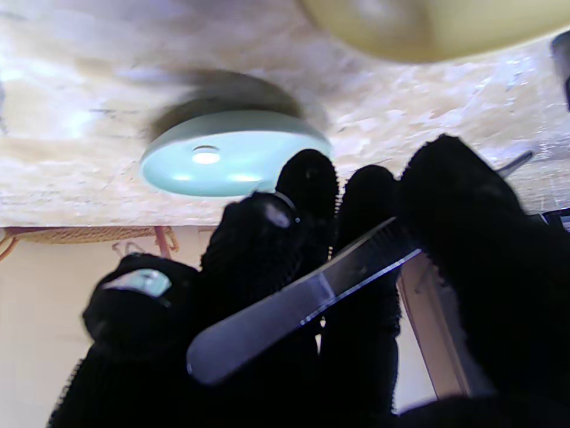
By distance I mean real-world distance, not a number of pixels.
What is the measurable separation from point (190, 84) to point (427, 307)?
623 mm

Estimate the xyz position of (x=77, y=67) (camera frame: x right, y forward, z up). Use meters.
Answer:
(-0.072, 0.108, 0.051)

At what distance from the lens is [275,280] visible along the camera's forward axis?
0.073m

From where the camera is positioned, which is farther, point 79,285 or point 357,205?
point 79,285

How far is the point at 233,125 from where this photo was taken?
0.128 meters

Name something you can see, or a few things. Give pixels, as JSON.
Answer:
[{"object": "slim silver metal tweezers", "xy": [289, 309]}]

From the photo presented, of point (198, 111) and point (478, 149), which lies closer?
point (198, 111)

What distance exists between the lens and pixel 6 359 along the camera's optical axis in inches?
10.97

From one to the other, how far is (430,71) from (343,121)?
50mm

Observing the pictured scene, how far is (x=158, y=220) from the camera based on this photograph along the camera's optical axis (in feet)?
1.189

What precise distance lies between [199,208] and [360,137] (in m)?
0.199

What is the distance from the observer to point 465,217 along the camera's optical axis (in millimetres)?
67

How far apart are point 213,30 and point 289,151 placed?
8.1cm

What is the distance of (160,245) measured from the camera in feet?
1.332

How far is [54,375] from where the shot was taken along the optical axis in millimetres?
298

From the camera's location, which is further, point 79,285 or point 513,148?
point 79,285

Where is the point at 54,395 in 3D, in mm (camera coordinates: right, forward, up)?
(-217, 293, -171)

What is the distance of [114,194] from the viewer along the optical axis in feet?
0.833
